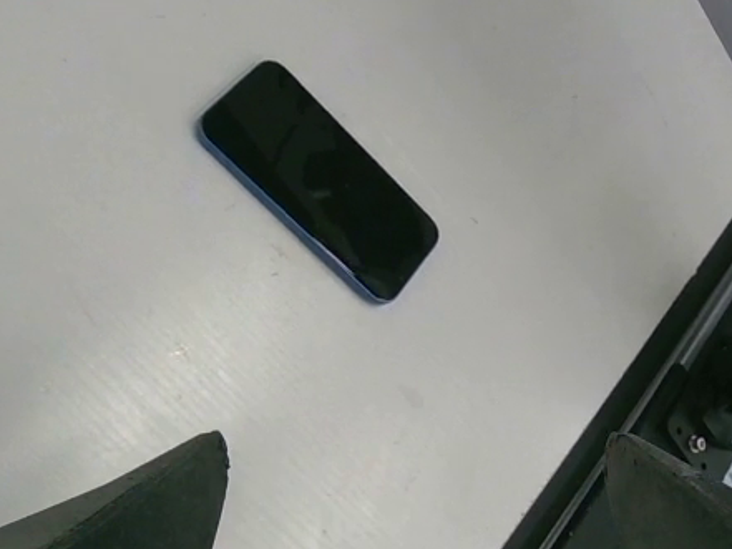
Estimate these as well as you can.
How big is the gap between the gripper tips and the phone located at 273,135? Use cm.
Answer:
27.7 centimetres
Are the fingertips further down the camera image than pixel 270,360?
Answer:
yes
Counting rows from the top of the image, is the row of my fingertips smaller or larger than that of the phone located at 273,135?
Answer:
larger
